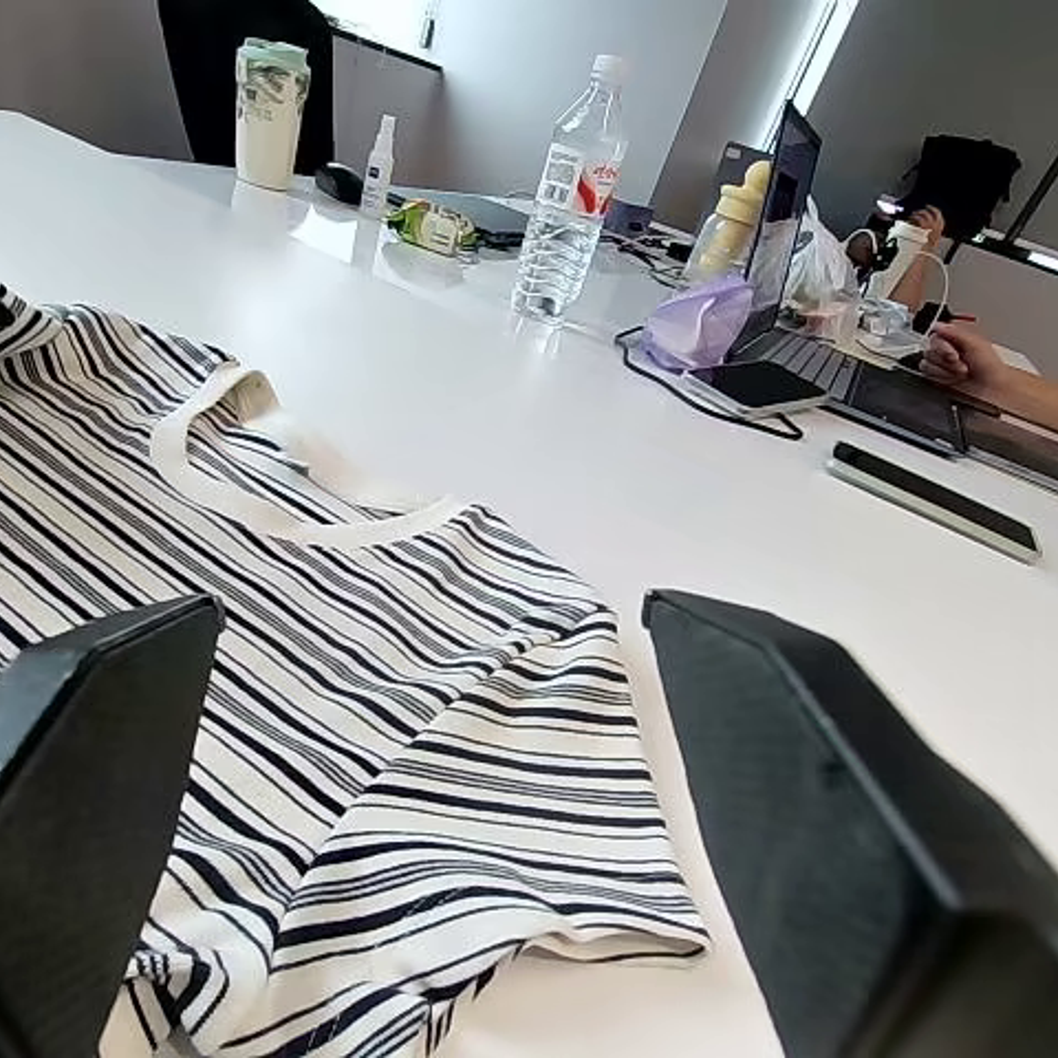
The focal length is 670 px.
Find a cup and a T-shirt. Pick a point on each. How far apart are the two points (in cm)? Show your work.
Cup: pixel (272, 71), depth: about 81.2 cm
T-shirt: pixel (417, 805), depth: about 19.5 cm
Gap across the image: about 70.2 cm
Depth gap = 81.2 - 19.5 = 61.7 cm
Total distance = sqrt(gap across the image^2 + depth gap^2) = sqrt(70.2^2 + 61.7^2) = 93.5 cm
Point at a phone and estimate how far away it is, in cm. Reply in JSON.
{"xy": [858, 468], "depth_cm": 54.6}
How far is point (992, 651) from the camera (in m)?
0.387
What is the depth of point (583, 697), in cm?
24.1
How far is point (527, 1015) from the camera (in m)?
0.173
